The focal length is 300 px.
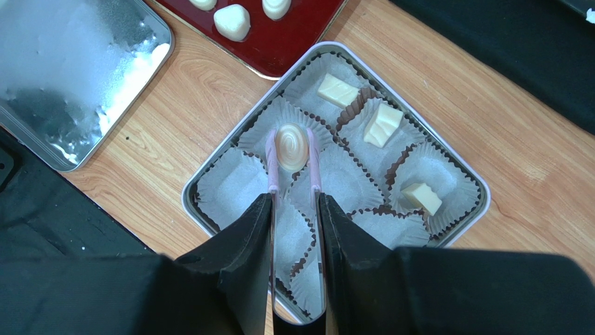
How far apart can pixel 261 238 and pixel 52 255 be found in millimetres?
328

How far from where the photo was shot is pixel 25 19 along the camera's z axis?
30.0cm

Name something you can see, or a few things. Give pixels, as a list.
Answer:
- oval chocolate (291, 145)

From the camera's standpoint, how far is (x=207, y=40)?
0.287 metres

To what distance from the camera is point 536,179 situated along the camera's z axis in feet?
0.891

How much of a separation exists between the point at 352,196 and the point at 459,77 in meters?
0.148

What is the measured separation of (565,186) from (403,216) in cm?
15.8

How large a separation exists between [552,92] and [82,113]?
440 millimetres

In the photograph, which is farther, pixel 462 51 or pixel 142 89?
pixel 142 89

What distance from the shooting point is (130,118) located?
30.0 centimetres

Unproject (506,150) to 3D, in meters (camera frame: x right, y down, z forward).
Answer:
(0.195, -0.014, 0.272)

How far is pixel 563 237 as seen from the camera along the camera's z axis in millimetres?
273

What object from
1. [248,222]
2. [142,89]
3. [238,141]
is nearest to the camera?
[248,222]

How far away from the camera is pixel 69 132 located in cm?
30.4

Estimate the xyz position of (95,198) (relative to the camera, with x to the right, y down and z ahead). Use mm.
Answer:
(-206, 34, 309)

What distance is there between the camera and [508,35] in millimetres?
255

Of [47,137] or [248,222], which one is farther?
[47,137]

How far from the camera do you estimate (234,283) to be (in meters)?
0.063
